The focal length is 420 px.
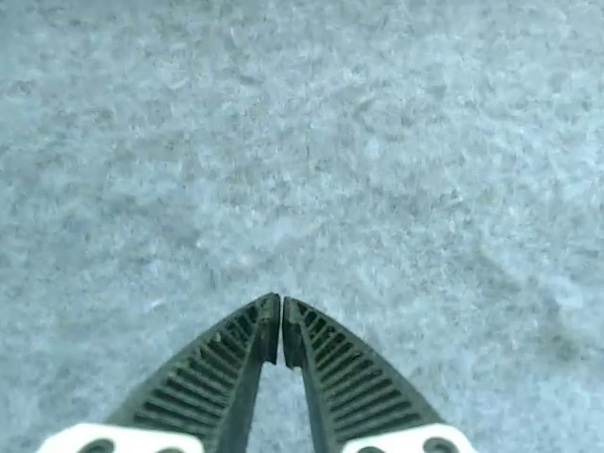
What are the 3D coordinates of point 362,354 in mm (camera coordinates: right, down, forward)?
(12, 30, 100)

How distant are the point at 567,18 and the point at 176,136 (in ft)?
0.638

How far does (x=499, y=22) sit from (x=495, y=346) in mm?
153

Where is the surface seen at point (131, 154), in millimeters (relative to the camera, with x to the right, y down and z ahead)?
(-76, -30, 179)

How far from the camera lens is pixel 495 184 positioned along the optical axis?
173 millimetres

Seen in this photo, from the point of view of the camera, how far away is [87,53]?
7.81 inches

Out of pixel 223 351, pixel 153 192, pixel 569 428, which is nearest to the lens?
pixel 223 351

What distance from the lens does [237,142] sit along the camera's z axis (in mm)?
181

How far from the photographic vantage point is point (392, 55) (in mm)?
198

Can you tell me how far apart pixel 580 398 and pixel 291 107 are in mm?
156

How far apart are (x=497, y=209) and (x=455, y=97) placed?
55 millimetres

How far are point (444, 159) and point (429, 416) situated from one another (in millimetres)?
120

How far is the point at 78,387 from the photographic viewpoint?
0.147 meters

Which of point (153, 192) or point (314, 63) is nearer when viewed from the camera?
point (153, 192)

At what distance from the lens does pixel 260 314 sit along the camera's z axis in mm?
117

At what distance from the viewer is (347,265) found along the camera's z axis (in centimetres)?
16.2

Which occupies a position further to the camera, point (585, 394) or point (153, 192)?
point (153, 192)

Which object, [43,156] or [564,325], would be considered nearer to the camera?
[564,325]

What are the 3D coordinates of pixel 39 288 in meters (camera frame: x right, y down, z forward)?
(-0.102, 0.023, 0.158)

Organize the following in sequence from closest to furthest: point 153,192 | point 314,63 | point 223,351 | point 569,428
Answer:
1. point 223,351
2. point 569,428
3. point 153,192
4. point 314,63

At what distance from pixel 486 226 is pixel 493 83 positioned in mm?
70

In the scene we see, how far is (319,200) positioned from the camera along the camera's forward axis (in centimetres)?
17.1

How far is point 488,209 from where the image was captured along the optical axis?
0.555 feet
